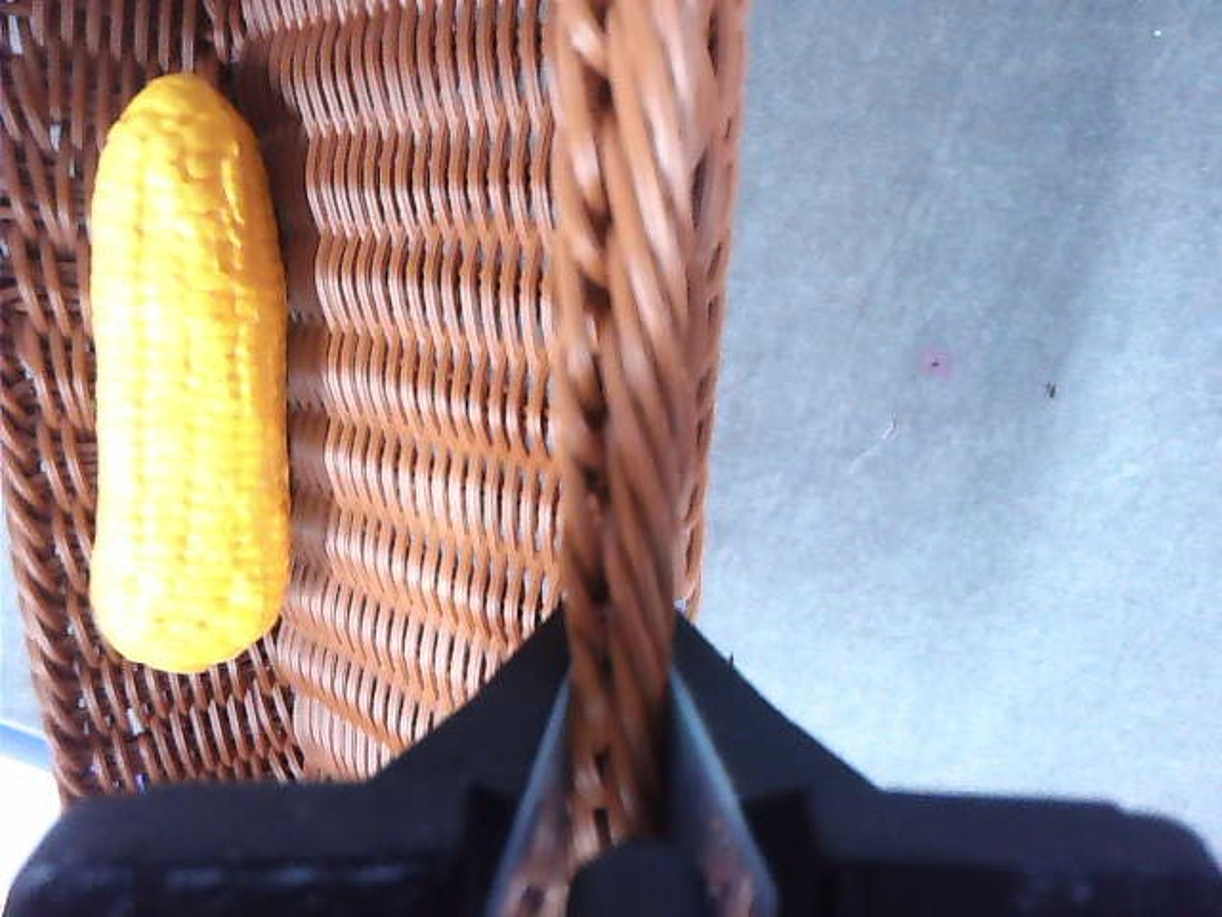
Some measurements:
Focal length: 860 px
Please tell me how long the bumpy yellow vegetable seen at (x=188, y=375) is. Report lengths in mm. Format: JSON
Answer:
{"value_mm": 146}
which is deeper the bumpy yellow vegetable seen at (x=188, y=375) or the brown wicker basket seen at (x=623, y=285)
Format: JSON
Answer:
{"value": "bumpy yellow vegetable"}
